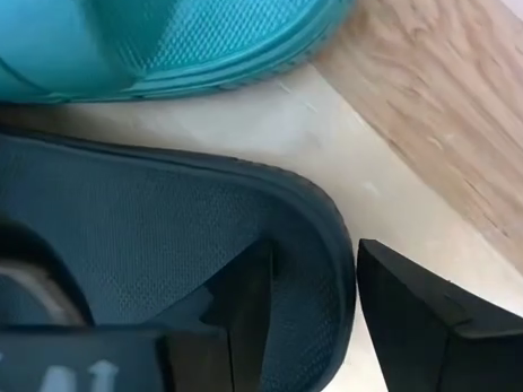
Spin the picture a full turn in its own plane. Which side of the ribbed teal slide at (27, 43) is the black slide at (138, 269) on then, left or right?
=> right
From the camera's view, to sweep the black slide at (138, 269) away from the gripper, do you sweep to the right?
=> no
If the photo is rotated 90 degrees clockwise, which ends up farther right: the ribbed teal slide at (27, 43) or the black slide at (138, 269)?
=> the ribbed teal slide
